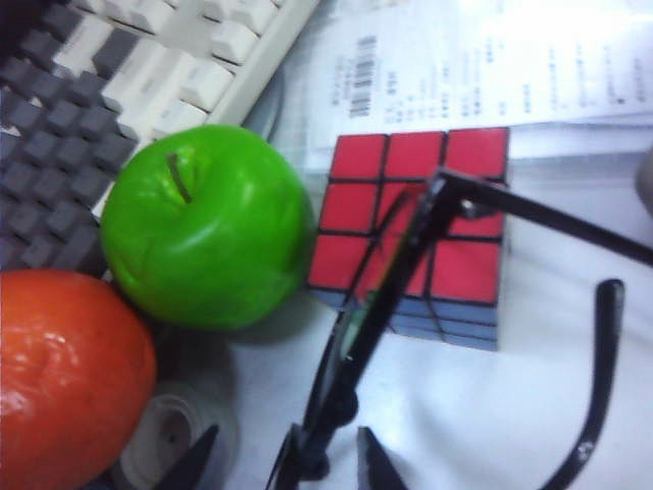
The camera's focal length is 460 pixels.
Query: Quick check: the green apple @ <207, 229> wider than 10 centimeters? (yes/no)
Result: No.
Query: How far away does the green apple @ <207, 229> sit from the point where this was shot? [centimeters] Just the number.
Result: 15.5
